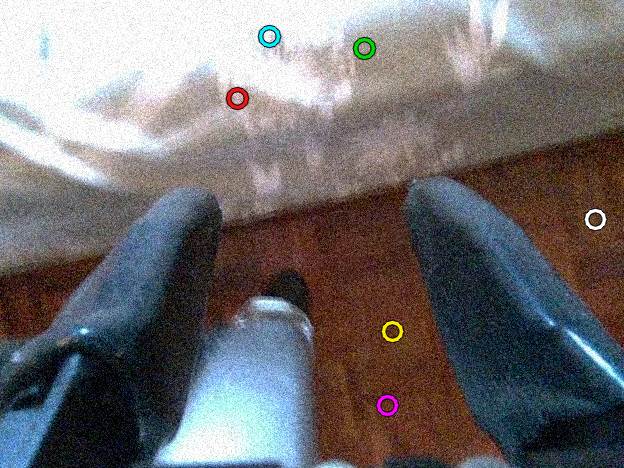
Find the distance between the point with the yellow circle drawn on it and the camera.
652 millimetres
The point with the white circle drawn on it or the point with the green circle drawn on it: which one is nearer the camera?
The point with the green circle drawn on it
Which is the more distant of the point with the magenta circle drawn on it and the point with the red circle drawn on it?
The point with the magenta circle drawn on it
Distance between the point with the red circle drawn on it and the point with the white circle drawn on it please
671 millimetres
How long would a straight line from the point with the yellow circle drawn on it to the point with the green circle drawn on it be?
507 millimetres
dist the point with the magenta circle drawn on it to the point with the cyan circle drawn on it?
606 millimetres
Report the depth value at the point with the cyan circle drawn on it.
229 millimetres
